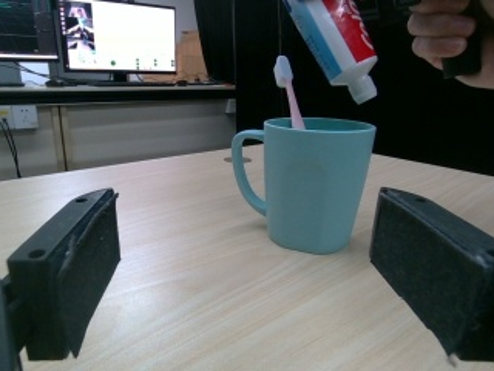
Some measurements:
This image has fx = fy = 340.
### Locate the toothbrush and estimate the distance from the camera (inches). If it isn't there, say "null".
283,71, 12.6 inches

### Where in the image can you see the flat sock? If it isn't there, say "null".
null

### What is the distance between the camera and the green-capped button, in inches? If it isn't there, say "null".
null

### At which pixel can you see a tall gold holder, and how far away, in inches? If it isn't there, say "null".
null

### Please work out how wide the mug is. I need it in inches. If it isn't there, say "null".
approx. 4.4 inches

